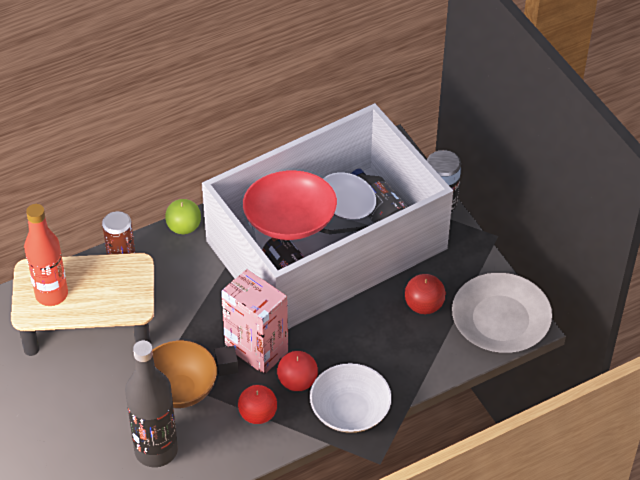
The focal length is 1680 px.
Query: depth of the bottle at column 44, row 259
A. 2.91m
B. 4.64m
Result: A.
Query: In three-dimensional space, how far apart are the bowl at column 350, row 397 and the plate at column 502, row 312?
A. 0.18m
B. 0.34m
C. 0.05m
D. 0.10m
Result: B.
Query: distance camera the can at column 118, row 233
A. 1.12m
B. 0.68m
C. 1.85m
D. 3.06m
Result: D.
Query: how far the bottle at column 44, row 259 from the can at column 118, row 233
A. 0.12m
B. 0.20m
Result: B.
Query: Find the depth of the plate at column 502, row 312.
A. 3.11m
B. 6.30m
Result: A.
Query: Is the separation between the surface at column 343, row 175 and the camera under 5m?
A. No
B. Yes
Result: B.
